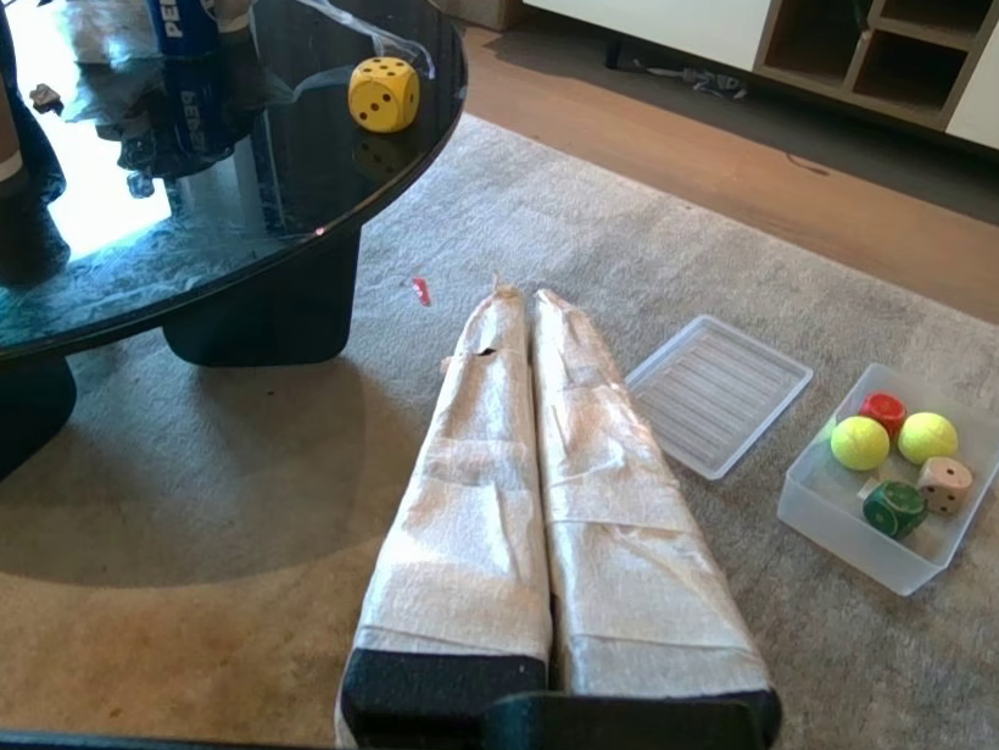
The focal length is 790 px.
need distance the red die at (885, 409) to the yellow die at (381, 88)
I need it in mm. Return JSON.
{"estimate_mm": 757}
